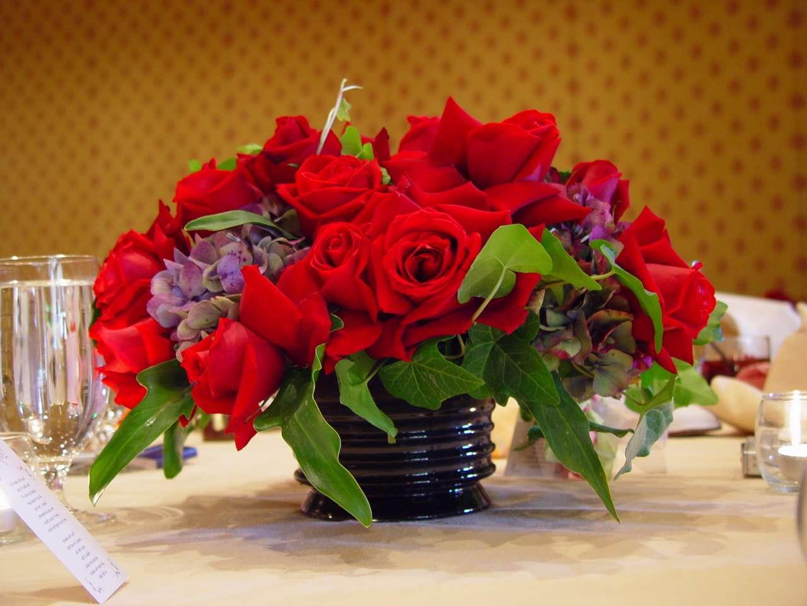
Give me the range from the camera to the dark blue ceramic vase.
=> The camera is separated from the dark blue ceramic vase by 0.881 meters.
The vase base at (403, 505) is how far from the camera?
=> The vase base at (403, 505) lies at roughly 0.890 meters from the camera.
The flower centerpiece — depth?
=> The flower centerpiece is at a depth of 0.785 meters.
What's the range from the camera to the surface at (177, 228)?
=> The distance between the lens and the surface at (177, 228) is 0.880 meters.
